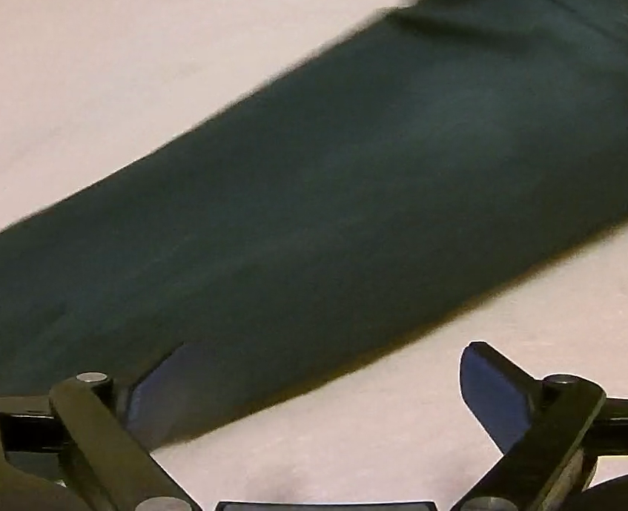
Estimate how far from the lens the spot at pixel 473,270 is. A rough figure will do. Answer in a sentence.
The spot at pixel 473,270 appears at a camera distance of 322 mm.
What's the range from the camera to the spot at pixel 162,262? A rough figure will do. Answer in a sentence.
The distance between the lens and the spot at pixel 162,262 is 352 mm.
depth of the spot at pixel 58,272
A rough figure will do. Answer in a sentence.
The distance between the lens and the spot at pixel 58,272 is 361 mm.
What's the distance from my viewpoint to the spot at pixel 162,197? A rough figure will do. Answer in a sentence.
Along the camera's viewing axis, the spot at pixel 162,197 is 374 mm out.
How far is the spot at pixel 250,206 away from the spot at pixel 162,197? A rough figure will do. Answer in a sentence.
A string stretched from the spot at pixel 250,206 to the spot at pixel 162,197 would measure 65 mm.
